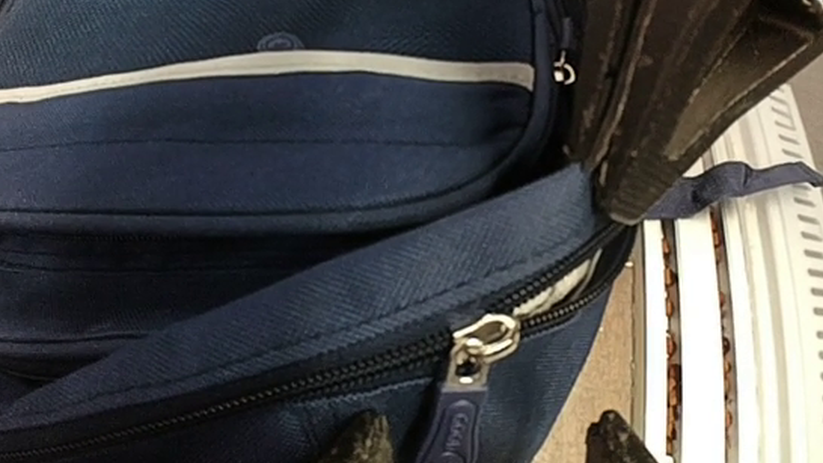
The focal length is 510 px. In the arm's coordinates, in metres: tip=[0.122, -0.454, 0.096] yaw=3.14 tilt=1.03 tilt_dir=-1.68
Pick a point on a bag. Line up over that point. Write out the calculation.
Bag: pixel (291, 207)
Going straight down, the gripper lands at: (487, 437)
Gap right in the picture ≈ -0.045 m
Gap up in the picture ≈ 0.045 m
Picture right, in the arm's axes = (cos(yaw), sin(yaw)) = (cos(3.14), sin(3.14)) = (-1.000, 0.002)
Picture up, in the arm's axes = (-sin(yaw), cos(yaw)) = (-0.002, -1.000)
Move = gap right × picture right + gap up × picture up = -0.045 × (-1.000, 0.002) + 0.045 × (-0.002, -1.000) = (0.045, -0.045) m
New position = tip + move = (0.122, -0.454) + (0.045, -0.045) = (0.167, -0.499) m
Length of the move = √(0.045² + (-0.045)²) = 0.064 m
Already lined up (within 0.02 m)? 0.064 ≥ 0.02, so no
